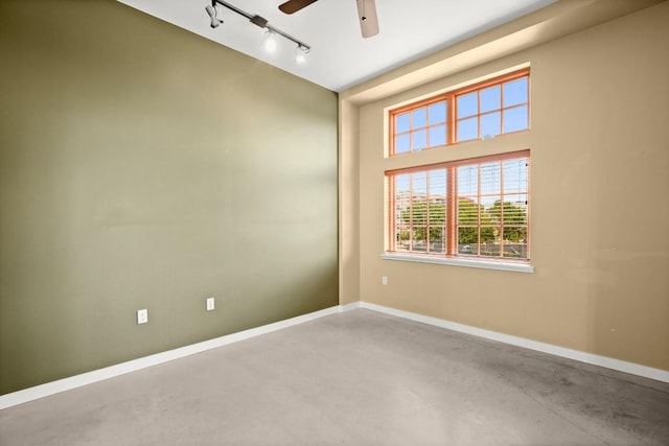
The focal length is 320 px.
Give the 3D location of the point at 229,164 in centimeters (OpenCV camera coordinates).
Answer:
(-105, -59, 323)

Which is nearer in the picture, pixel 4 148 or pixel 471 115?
pixel 4 148

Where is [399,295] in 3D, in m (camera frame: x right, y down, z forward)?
(0.83, 0.92, 4.10)

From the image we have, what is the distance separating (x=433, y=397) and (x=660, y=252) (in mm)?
2039

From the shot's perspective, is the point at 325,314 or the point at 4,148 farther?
the point at 325,314

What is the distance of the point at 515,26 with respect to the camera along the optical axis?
2750mm

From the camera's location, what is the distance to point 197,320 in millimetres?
3004

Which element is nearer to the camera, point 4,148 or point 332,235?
point 4,148

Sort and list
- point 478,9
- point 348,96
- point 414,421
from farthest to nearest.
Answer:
point 348,96 → point 478,9 → point 414,421

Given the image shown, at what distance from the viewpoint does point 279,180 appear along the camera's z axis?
3.66 metres

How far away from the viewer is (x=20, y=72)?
2.18 meters

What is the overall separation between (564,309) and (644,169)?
1280mm

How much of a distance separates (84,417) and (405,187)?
12.1 ft

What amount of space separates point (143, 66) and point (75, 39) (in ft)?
1.47

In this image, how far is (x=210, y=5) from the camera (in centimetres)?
257

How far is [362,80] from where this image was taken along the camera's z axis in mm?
3982

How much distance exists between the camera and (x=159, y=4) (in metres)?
2.58

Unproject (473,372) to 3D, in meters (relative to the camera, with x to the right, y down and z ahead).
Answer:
(1.10, 1.19, 2.55)

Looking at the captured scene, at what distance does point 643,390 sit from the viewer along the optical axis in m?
2.28

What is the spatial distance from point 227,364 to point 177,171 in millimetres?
1737

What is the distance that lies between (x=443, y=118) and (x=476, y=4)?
131 centimetres

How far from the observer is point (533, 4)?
8.50 feet

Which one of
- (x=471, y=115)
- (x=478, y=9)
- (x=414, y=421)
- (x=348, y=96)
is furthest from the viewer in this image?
(x=348, y=96)
